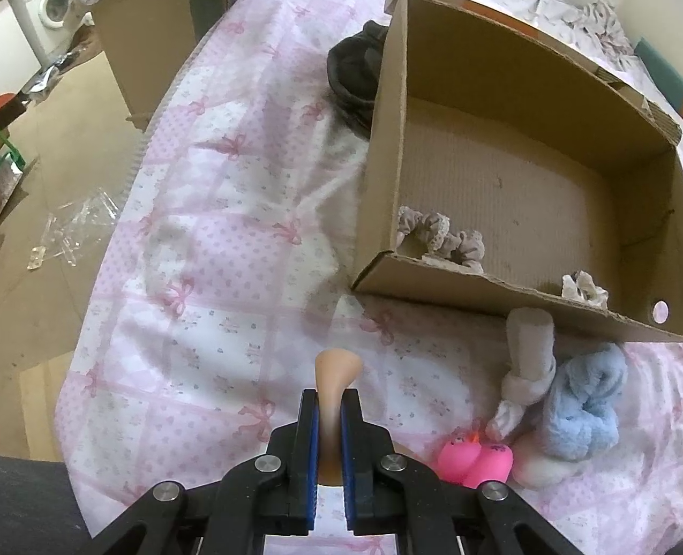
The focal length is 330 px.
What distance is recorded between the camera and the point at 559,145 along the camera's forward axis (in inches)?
9.87

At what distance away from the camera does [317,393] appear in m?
0.11

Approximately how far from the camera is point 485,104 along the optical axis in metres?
0.23

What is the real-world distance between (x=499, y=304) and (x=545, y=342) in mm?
33

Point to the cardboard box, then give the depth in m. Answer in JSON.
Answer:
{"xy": [520, 172], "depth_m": 0.248}

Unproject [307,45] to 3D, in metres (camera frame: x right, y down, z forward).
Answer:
(-0.036, -0.272, 0.314)

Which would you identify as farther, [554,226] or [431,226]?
[554,226]

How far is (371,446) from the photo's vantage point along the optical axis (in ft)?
0.27

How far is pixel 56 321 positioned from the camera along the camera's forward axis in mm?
630

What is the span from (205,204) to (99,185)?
940mm

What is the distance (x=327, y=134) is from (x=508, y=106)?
15.8cm

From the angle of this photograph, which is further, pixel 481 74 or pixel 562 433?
pixel 481 74

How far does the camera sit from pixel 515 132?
255 mm

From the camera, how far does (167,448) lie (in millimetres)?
143

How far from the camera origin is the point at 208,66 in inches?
11.13

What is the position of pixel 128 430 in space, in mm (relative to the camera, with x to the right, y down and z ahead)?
(-121, 84, 144)

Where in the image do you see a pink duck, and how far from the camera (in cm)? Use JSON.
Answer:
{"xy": [477, 459], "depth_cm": 14.6}

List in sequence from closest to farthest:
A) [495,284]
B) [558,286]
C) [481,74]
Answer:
[495,284] → [481,74] → [558,286]

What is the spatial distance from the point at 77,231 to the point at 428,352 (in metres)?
1.01
